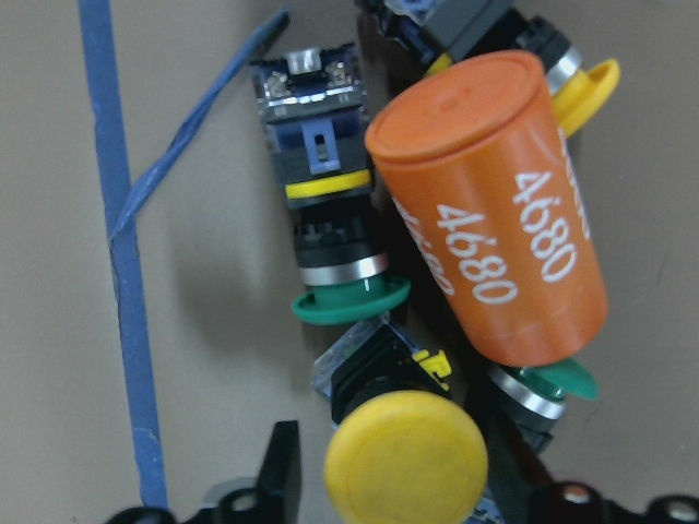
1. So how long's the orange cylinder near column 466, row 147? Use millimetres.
Approx. 87mm.
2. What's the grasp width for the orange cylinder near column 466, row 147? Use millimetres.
Approx. 42mm.
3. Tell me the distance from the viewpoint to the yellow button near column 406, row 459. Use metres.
Approx. 0.114m.
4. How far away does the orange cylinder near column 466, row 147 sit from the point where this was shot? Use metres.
Approx. 0.110m.
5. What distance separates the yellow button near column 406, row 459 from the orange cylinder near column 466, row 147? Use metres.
Approx. 0.071m.
